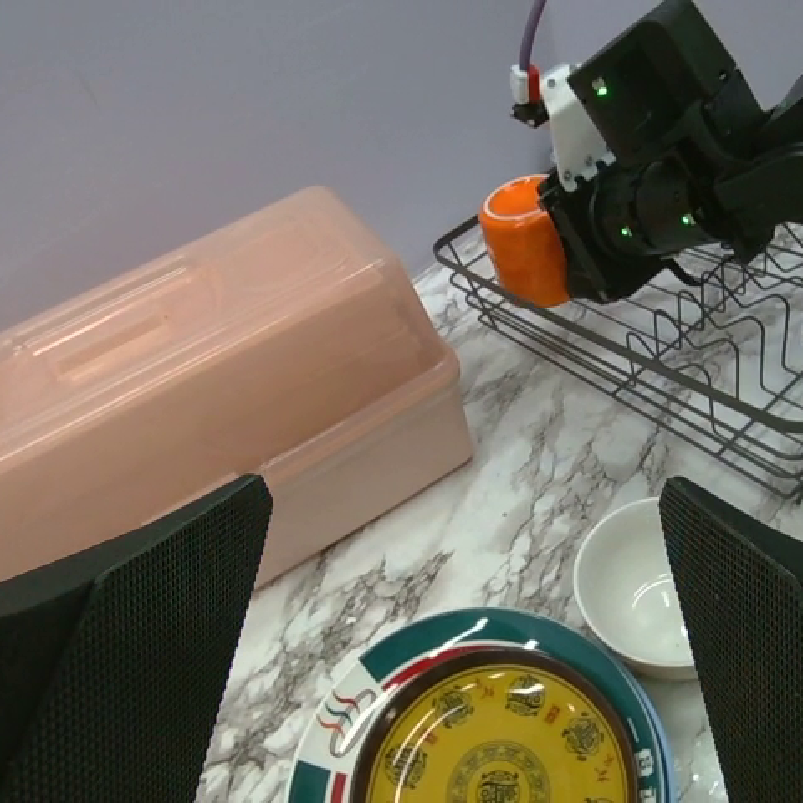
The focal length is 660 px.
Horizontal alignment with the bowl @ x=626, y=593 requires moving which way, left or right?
Confirmed: right.
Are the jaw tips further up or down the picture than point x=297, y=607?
The jaw tips are further up in the picture.
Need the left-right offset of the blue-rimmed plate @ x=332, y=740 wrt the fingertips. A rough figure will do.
8 cm left to line up with the blue-rimmed plate @ x=332, y=740.
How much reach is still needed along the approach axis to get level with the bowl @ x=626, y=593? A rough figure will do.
I'd say 11 cm.
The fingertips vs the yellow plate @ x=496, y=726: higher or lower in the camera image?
In the camera image, the fingertips appear higher than the yellow plate @ x=496, y=726.
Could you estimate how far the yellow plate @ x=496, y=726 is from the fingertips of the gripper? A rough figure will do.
approx 28 cm
